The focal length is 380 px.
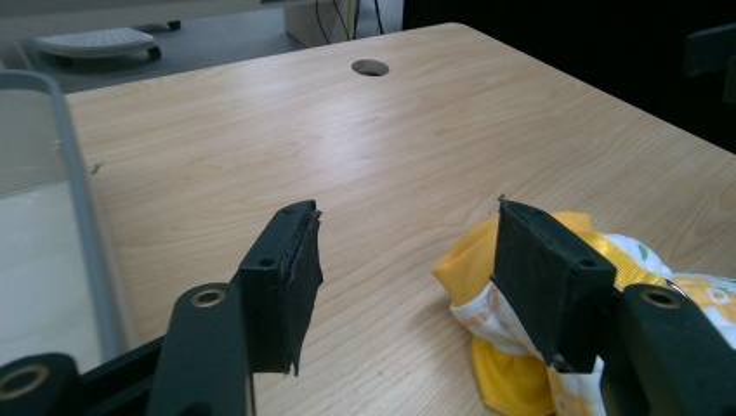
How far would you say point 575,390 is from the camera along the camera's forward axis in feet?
0.550

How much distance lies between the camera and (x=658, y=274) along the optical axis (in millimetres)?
178

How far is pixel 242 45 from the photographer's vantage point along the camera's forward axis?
1748mm

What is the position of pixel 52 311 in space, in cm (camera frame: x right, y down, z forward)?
(-18.9, 6.2, 22.4)

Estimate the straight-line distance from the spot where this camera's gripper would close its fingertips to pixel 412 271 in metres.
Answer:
0.161

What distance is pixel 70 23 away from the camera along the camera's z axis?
103.9 cm

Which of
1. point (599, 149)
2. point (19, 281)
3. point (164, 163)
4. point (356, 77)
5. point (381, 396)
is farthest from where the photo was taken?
point (356, 77)

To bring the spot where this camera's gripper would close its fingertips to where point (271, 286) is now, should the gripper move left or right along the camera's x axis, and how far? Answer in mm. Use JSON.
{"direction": "left", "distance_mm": 27}

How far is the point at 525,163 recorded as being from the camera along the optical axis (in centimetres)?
37.1

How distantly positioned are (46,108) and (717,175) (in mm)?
594

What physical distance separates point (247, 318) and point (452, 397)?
0.577 ft

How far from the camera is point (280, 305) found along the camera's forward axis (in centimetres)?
7.1

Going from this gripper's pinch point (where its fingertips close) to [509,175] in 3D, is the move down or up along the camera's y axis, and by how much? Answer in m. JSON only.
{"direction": "up", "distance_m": 0.038}

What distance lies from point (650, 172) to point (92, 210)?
0.464m

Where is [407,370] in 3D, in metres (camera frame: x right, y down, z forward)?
(0.022, 0.094, 0.219)

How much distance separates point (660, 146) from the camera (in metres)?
0.417

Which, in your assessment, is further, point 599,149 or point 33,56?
point 33,56

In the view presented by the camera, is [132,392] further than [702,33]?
No

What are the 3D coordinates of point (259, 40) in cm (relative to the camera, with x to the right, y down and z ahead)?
(-52.4, -80.9, 180.8)

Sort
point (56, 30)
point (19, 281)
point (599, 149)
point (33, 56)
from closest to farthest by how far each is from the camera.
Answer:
point (19, 281) → point (599, 149) → point (56, 30) → point (33, 56)

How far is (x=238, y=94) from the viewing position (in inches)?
16.43

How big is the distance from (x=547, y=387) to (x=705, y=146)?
40.0cm

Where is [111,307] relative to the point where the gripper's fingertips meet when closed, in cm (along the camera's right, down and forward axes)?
(-9.7, 2.7, 1.4)

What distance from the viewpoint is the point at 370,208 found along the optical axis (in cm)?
30.9

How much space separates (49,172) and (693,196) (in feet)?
1.838

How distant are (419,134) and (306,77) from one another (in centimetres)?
16.7

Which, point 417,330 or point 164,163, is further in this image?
point 164,163
